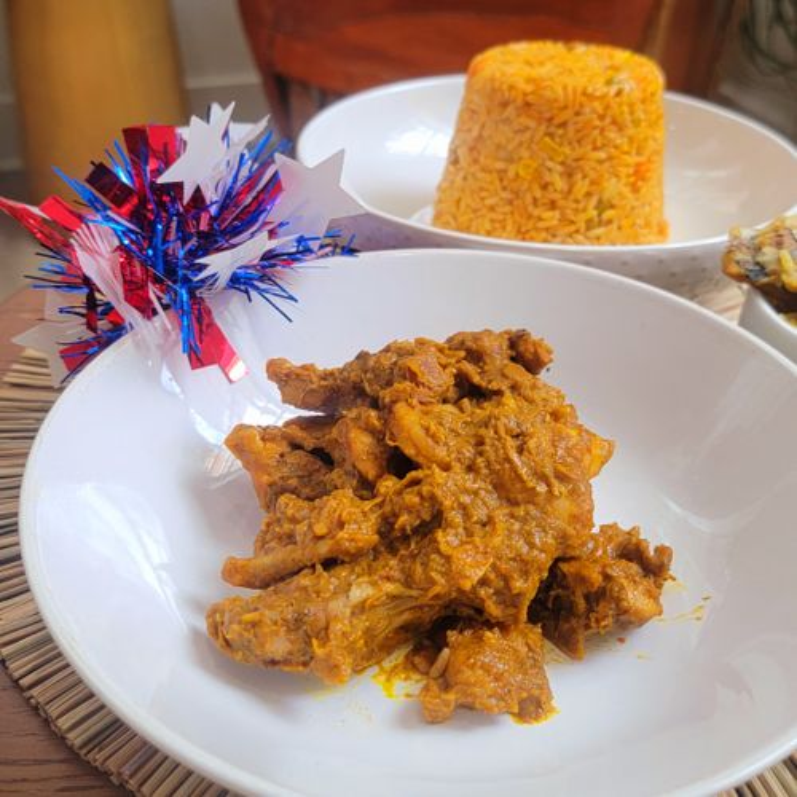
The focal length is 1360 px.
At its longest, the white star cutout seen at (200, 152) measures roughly 4.5 cm.
